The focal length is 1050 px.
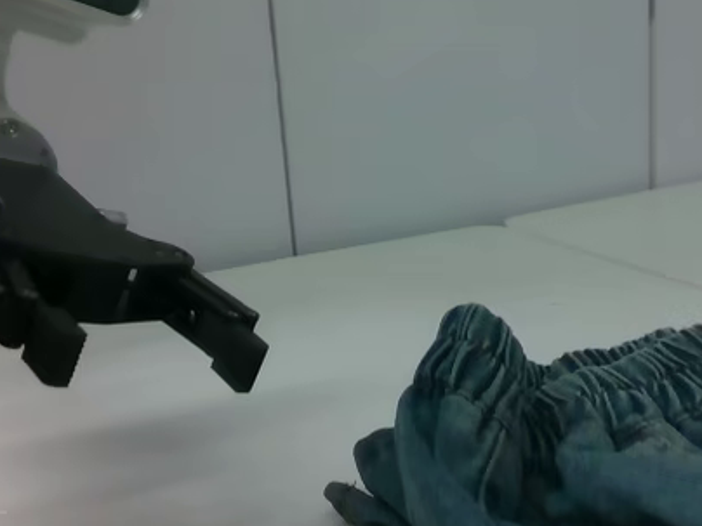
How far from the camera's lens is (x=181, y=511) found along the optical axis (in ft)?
1.603

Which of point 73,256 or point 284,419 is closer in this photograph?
point 73,256

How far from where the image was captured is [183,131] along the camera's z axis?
845 millimetres

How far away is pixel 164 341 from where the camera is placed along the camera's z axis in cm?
72.8

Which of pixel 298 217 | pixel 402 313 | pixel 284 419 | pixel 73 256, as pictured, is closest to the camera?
pixel 73 256

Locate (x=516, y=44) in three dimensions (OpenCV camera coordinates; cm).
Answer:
(15.1, -19.9, 94.4)

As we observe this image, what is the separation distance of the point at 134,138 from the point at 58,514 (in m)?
0.398

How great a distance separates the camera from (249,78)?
2.805 feet

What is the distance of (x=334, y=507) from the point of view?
0.479 metres

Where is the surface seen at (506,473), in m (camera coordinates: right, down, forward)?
(0.062, 0.084, 0.421)

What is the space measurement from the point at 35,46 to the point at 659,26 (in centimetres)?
57.6

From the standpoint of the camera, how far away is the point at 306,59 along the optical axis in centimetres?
87.0

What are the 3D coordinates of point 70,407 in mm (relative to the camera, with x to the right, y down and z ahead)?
(-162, 83, 625)

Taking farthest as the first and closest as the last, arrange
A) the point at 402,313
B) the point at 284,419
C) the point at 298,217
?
1. the point at 298,217
2. the point at 402,313
3. the point at 284,419

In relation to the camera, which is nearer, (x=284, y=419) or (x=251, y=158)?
(x=284, y=419)

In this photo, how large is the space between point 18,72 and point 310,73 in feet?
0.748

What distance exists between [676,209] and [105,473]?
631mm

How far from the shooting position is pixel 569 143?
0.993 meters

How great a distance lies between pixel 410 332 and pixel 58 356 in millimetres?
349

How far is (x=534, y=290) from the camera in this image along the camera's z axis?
0.764 meters

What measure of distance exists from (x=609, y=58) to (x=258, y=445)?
0.600 m

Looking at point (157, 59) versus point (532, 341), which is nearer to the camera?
point (532, 341)

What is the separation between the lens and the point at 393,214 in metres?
0.939
